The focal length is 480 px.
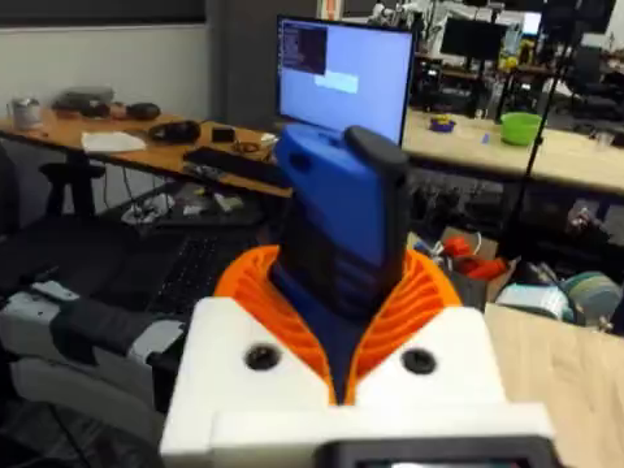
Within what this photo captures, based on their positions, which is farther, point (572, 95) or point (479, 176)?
point (572, 95)

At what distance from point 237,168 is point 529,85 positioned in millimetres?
2817

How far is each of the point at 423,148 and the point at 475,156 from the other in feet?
0.849

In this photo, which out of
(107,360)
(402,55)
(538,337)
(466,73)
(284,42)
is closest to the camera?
(107,360)

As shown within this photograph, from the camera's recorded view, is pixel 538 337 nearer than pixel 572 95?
Yes

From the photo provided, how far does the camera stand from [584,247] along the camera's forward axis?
6.880ft

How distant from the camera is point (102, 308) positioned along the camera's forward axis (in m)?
0.460

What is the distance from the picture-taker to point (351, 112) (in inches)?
65.46

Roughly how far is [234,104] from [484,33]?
251.6 cm

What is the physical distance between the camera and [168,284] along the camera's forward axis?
2.885 ft

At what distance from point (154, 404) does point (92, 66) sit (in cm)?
269.7

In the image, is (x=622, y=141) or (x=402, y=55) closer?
(x=402, y=55)

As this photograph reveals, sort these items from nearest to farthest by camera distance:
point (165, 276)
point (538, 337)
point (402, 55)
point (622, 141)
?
1. point (538, 337)
2. point (165, 276)
3. point (402, 55)
4. point (622, 141)

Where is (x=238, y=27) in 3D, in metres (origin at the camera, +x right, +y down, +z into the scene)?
(-0.542, -1.526, 3.506)

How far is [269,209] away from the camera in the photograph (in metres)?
1.618

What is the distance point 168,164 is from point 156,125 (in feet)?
1.215

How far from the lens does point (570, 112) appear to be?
17.325ft

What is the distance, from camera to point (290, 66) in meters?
1.832

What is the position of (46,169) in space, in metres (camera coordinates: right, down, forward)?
(-1.010, -0.246, 1.829)

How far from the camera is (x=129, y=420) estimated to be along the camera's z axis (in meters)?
0.456

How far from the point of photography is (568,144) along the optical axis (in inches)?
101.72

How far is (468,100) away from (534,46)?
135.1cm

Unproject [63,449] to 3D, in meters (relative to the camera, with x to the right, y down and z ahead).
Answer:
(-0.665, 0.576, 1.296)
